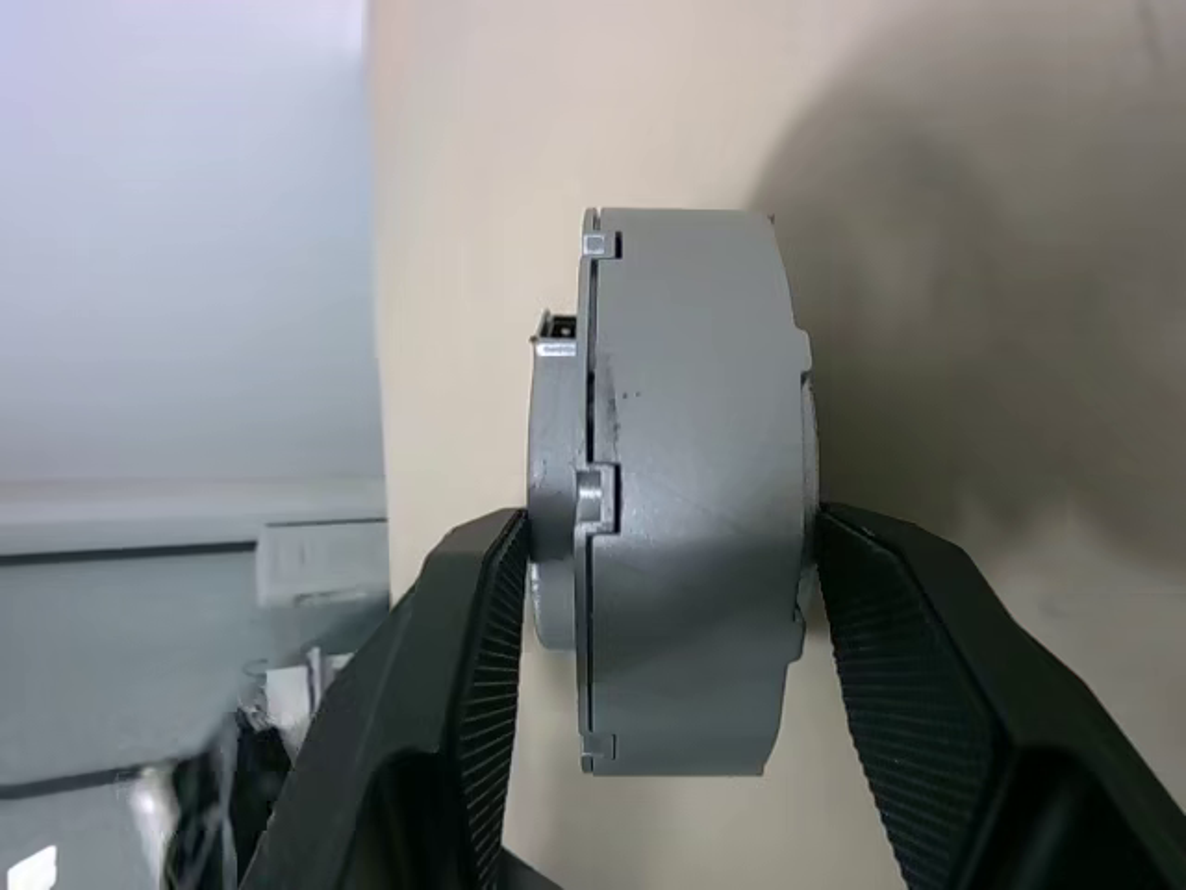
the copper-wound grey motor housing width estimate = 3.8 cm
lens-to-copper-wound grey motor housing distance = 8.8 cm
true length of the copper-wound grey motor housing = 8.0 cm
